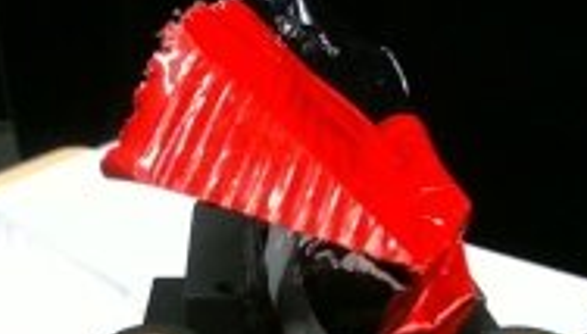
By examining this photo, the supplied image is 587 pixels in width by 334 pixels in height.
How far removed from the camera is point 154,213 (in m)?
0.491

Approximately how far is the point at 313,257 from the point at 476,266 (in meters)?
0.394

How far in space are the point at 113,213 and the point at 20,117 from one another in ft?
3.683

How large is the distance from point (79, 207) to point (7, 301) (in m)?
0.189

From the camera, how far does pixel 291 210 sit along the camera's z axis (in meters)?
0.076

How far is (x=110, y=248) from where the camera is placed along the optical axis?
0.442m

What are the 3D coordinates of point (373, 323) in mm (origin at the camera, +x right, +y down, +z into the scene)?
(10, 19, 84)

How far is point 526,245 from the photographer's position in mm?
1336

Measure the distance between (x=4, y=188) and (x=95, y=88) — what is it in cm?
111.8

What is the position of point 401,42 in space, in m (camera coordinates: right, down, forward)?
(0.203, -0.239, 1.335)

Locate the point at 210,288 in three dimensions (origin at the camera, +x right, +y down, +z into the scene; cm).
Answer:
(-1.0, 1.5, 8.2)

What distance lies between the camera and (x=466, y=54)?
128.0cm

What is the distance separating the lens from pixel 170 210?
1.632ft

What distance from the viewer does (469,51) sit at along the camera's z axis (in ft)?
4.179

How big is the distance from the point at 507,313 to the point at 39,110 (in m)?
1.323

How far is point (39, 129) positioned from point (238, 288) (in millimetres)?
1558

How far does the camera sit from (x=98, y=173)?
1.783 feet

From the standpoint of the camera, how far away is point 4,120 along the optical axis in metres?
2.318
